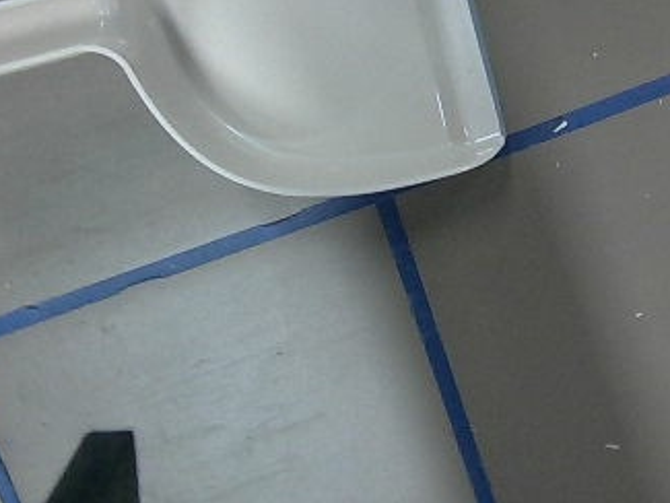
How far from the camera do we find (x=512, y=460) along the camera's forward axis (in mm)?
529

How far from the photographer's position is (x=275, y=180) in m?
0.445

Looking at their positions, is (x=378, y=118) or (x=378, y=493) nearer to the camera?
(x=378, y=118)

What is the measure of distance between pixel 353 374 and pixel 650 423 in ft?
0.541

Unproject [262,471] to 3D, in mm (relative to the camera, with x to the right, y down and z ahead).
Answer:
(-39, 118, 528)

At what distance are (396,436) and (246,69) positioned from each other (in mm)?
211

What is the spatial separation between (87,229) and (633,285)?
287 millimetres

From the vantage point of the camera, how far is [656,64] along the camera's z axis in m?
0.484

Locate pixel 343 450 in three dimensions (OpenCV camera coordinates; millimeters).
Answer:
(5, 107, 526)

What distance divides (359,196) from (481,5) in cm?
11.5

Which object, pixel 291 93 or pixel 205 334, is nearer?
pixel 291 93

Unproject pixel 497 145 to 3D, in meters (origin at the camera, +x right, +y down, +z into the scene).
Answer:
(0.080, -0.052, 0.469)

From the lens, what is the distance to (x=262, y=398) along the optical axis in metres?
0.519

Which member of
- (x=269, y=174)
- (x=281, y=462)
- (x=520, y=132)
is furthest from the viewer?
(x=281, y=462)

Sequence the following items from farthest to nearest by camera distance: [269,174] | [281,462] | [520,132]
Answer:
[281,462], [520,132], [269,174]

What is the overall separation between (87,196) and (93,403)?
0.110 metres

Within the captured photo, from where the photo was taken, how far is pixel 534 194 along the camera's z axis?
498 millimetres

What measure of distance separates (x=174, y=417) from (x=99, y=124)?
159 mm

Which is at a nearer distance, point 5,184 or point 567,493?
point 5,184

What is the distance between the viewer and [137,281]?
50.4 cm

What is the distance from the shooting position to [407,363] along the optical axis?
51.6 centimetres

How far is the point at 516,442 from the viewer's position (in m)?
0.527

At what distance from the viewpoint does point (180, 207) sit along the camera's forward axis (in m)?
0.496
